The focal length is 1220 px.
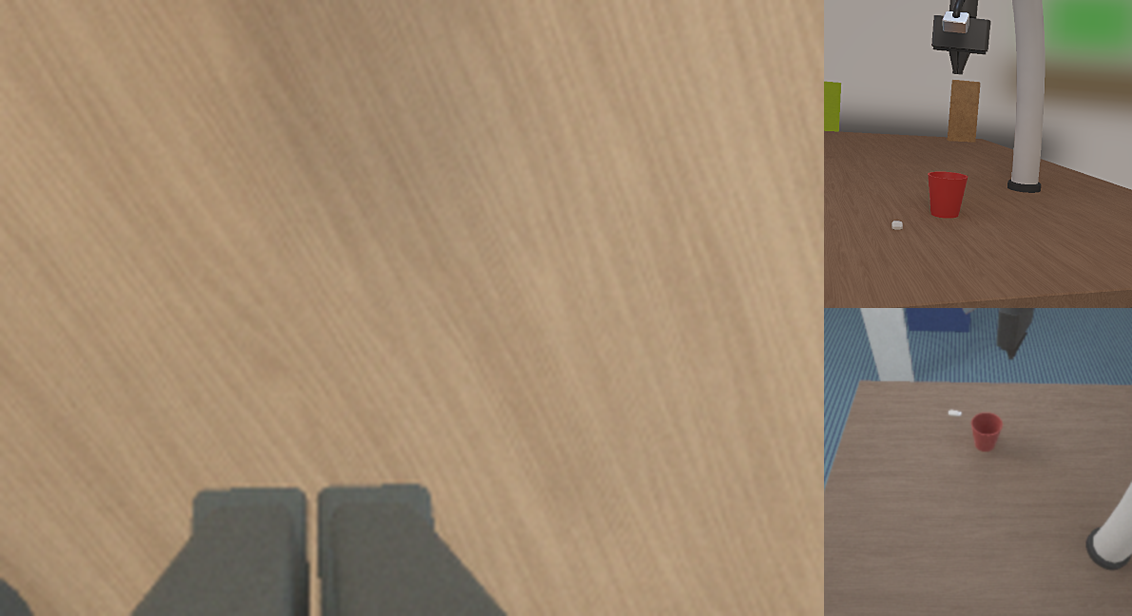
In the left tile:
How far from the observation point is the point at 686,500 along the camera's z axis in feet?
1.619

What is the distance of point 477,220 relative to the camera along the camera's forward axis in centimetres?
41.3

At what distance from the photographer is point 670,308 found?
0.440 metres

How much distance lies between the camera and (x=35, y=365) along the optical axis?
16.82 inches

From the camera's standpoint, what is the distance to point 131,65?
371 mm
